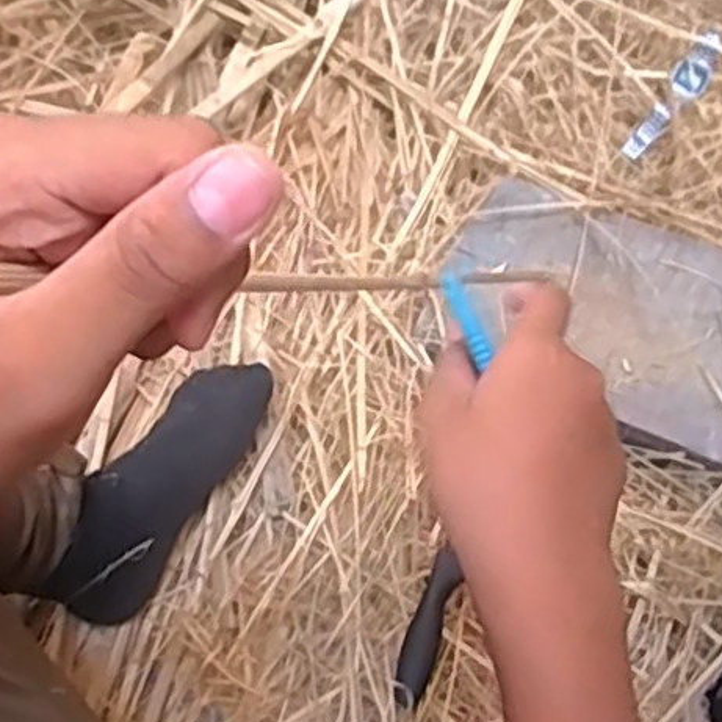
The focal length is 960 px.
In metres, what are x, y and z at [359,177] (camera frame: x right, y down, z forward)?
(-0.001, -0.175, 0.946)

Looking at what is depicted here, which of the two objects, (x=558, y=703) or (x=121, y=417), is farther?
(x=121, y=417)

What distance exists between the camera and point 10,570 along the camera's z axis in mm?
630

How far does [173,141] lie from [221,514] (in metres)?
0.640

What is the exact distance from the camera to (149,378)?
878 mm

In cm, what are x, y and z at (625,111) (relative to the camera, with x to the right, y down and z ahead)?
(24.6, -22.8, 90.9)

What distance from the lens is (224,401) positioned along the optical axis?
792mm

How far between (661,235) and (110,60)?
576 millimetres

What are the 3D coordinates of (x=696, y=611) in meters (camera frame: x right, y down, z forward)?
(0.266, 0.199, 0.742)

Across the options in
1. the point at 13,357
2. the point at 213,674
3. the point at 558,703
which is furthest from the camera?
the point at 213,674

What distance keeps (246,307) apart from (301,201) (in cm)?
12.2

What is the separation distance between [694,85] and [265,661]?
641 mm

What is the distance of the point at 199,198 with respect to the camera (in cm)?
20.1

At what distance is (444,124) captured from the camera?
92.7 cm

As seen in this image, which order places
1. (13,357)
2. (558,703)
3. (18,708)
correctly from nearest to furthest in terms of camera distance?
(13,357), (558,703), (18,708)

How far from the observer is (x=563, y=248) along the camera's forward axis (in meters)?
0.817

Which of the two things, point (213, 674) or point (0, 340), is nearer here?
point (0, 340)

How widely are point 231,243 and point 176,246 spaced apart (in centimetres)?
1.2

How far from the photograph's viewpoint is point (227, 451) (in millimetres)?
794

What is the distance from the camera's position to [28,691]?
0.430 metres

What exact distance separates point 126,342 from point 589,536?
216mm

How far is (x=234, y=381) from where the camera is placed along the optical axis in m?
0.809
